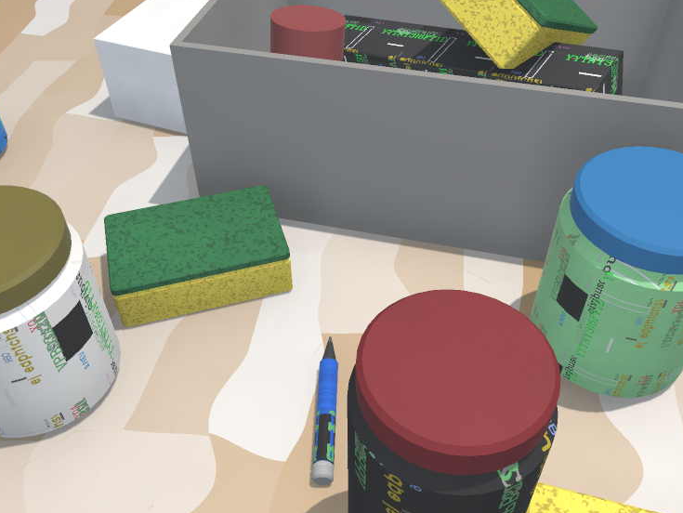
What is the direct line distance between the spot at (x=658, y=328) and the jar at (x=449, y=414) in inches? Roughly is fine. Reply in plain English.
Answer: Looks like 6 inches.
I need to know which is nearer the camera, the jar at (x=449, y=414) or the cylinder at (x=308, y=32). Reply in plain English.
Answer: The nearer one is the jar.
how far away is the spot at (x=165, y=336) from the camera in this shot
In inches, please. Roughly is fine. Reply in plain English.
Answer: It's 16 inches away.
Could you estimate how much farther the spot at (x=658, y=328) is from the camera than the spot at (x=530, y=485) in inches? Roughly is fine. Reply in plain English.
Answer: The spot at (x=658, y=328) is 4 inches farther back.
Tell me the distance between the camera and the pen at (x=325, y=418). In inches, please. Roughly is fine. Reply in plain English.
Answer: Close to 14 inches.
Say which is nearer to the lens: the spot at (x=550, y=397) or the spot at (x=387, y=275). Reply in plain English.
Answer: The spot at (x=550, y=397), it seems.
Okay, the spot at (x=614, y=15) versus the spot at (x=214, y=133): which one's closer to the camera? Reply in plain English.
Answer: Pretty sure it's the spot at (x=214, y=133).
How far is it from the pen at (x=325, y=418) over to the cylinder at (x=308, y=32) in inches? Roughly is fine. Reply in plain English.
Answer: The distance is about 9 inches.
